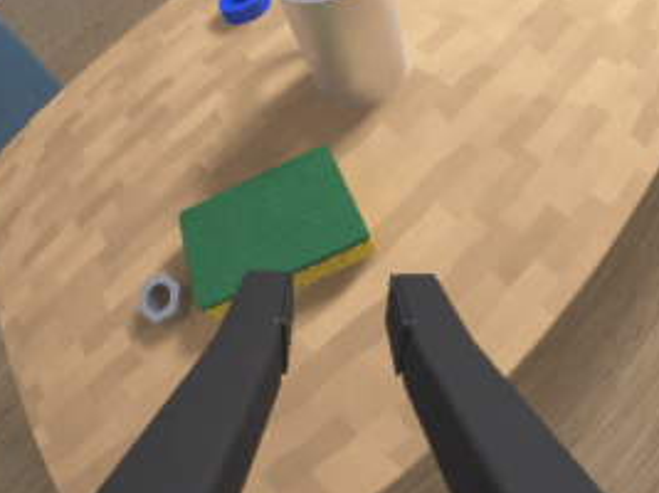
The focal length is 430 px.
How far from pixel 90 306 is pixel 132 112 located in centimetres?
19.8

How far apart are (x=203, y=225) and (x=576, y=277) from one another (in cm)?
23.6

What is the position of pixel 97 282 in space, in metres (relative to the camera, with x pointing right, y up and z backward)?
(-0.187, -0.036, -0.315)

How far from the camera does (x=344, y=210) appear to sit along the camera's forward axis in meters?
0.251

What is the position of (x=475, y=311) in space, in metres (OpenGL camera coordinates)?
(0.084, -0.040, -0.239)

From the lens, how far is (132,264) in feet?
1.023

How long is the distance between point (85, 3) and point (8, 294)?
2303 mm

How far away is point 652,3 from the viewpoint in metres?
0.273

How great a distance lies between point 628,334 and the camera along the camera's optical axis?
0.721 metres

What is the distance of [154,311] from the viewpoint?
272 mm

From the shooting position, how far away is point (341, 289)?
0.869 ft

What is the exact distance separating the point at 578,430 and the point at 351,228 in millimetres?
748

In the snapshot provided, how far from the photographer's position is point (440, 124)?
28.8 centimetres

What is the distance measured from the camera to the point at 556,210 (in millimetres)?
245
